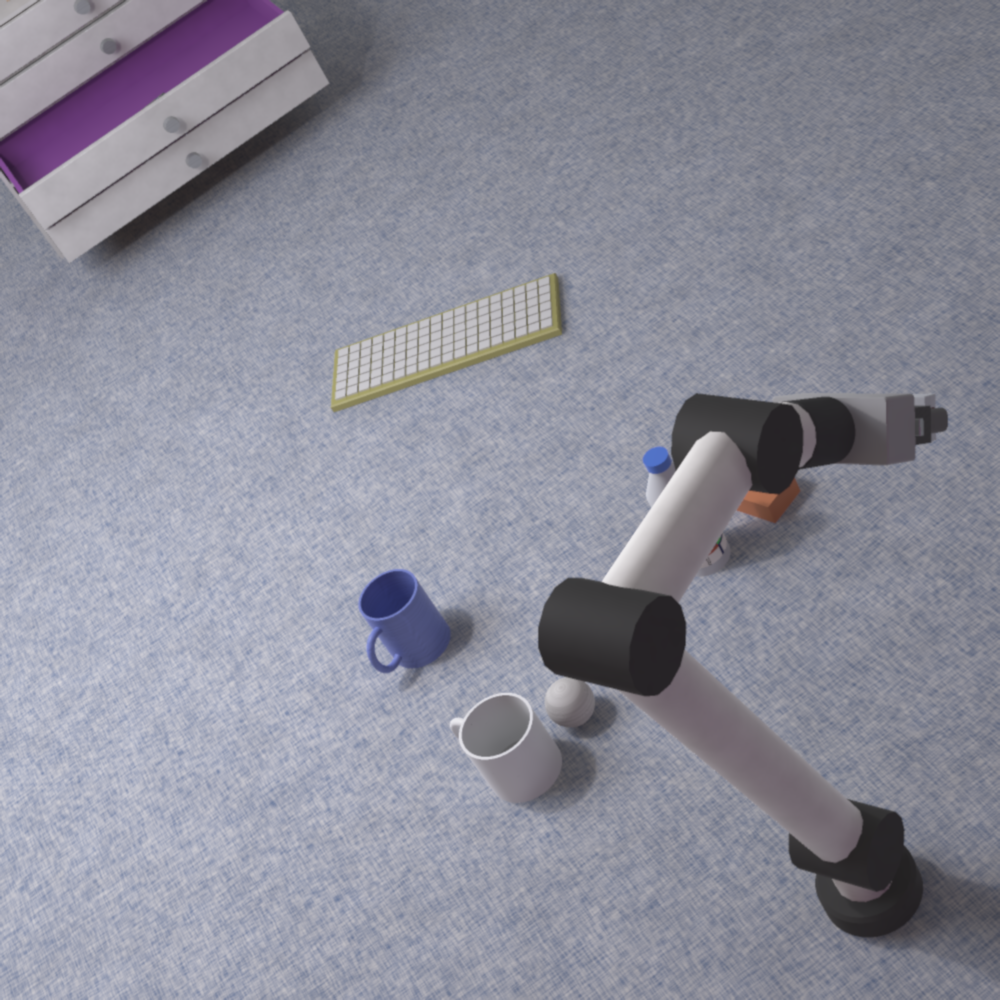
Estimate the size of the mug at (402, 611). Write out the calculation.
True span ≈ 12.3 cm
Opposite edges: (395, 569), (413, 668)
Apparent span = √((413 - 395)² + (668 - 569)²) = 101 px
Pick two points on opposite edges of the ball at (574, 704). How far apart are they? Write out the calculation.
True span ≈ 5.6 cm
Opposite edges: (545, 697), (593, 709)
Apparent span = √((593 - 545)² + (709 - 697)²) = 49 px
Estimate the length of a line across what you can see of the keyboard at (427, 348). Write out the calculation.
True span ≈ 35.8 cm
Opposite edges: (332, 382), (559, 303)
Apparent span = √((559 - 332)² + (382 - 303)²) = 240 px
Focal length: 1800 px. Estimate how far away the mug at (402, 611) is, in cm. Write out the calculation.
Depth = focal length · true span / apparent span = 1800 · 12.3 / 101 = 219.2 cm
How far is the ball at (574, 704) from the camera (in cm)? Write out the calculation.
Depth = focal length · true span / apparent span = 1800 · 5.6 / 49 = 205.7 cm
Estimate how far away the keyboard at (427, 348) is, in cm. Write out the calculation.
Depth = focal length · true span / apparent span = 1800 · 35.8 / 240 = 268.5 cm
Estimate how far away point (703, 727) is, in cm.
140.7
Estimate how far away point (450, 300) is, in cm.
269.8
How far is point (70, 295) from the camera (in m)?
3.173
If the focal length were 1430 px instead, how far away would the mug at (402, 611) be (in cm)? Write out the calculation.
Depth = focal length · true span / apparent span = 1430 · 12.3 / 101 = 174.1 cm
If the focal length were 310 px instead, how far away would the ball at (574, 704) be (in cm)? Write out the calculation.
Depth = focal length · true span / apparent span = 310 · 5.6 / 49 = 35.4 cm
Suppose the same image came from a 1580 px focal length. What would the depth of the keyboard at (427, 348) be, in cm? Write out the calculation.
Depth = focal length · true span / apparent span = 1580 · 35.8 / 240 = 235.7 cm
